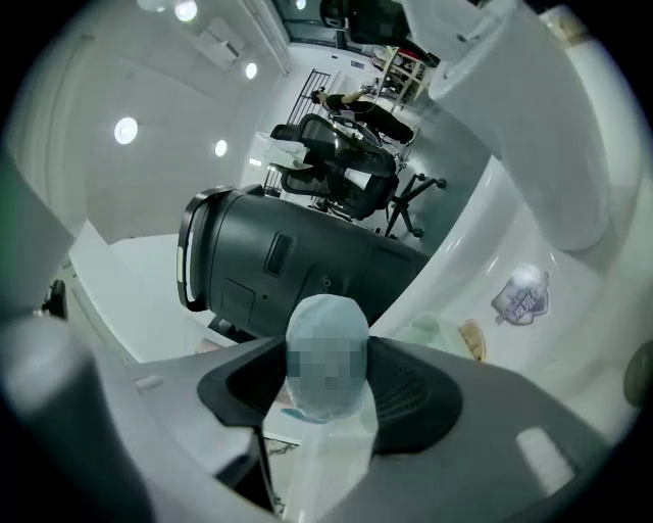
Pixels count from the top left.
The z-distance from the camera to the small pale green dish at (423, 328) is 116 mm.
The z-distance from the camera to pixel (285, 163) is 763 mm.
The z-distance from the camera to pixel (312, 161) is 864 mm.
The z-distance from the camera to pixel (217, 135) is 3437 mm.
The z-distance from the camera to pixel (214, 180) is 4248 mm.
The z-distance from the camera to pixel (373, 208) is 998 mm.
